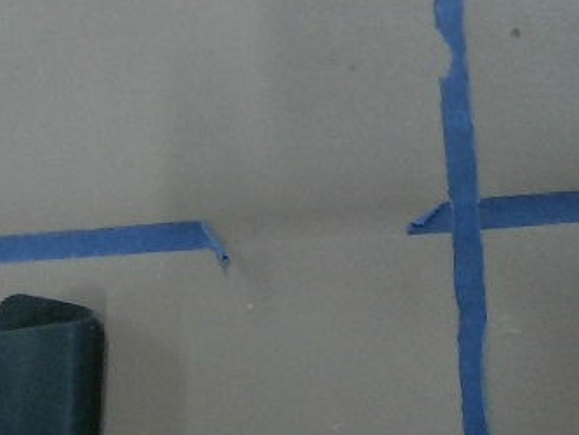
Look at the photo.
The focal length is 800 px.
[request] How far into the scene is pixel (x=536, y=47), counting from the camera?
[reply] 24.8 centimeters or so.
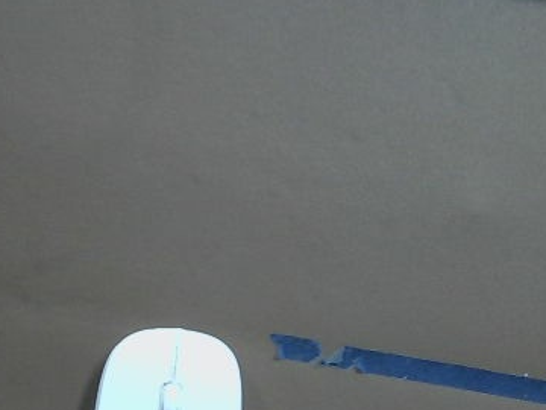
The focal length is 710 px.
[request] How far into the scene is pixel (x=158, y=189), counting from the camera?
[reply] 28.5 centimeters or so.
